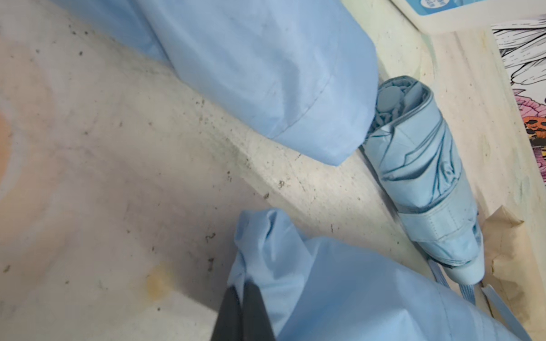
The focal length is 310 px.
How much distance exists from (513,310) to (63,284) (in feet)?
1.426

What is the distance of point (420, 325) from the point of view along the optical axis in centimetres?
14.3

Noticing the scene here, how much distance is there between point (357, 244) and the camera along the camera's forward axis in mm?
211

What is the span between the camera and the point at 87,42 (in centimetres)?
9.6

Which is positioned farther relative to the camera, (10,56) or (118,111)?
(118,111)

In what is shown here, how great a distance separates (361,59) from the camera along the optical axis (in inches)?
5.44

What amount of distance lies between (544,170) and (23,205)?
2.952ft

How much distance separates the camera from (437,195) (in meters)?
0.207

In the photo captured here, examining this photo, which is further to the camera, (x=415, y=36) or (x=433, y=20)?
(x=415, y=36)

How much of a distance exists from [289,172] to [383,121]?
71mm

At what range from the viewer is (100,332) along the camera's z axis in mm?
104

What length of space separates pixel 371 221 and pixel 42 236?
0.191m

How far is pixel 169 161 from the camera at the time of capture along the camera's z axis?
0.119 meters

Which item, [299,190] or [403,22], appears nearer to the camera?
[299,190]

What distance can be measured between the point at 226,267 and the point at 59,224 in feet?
0.227

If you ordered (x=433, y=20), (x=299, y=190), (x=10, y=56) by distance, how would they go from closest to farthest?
(x=10, y=56) < (x=299, y=190) < (x=433, y=20)

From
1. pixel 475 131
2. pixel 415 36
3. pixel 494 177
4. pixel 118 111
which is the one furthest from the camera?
pixel 494 177

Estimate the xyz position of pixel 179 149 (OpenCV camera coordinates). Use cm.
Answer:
(-3.9, -0.9, 12.2)

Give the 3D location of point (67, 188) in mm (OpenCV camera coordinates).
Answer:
(-67, 5, 95)

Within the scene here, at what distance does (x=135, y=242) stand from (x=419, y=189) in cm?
16.4

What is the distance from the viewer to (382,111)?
0.195 m

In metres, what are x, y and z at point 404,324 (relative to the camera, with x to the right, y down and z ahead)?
(0.051, 0.056, 0.133)

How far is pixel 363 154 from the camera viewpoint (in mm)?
216
